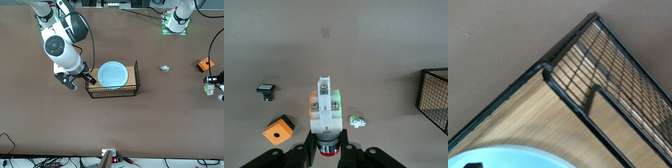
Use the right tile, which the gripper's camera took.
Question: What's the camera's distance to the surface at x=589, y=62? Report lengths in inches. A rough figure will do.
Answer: approx. 9 inches

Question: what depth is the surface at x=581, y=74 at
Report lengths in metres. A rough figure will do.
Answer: approx. 0.21 metres

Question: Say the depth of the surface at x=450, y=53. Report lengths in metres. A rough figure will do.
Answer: approx. 0.44 metres

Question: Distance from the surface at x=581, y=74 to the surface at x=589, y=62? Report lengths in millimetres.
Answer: approx. 35 millimetres

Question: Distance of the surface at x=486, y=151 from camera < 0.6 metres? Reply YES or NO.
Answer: YES

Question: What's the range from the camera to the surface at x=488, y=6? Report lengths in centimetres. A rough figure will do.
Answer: approx. 41 centimetres

